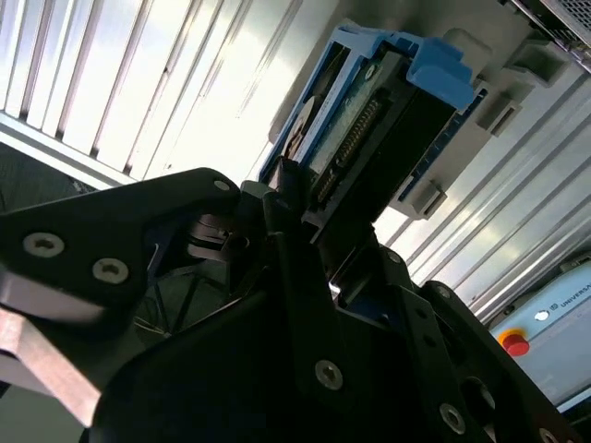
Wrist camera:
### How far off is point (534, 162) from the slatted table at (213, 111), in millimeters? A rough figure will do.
361 mm

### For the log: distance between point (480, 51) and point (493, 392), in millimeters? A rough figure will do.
208 mm

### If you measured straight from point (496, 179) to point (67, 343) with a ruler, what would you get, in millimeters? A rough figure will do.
455 mm

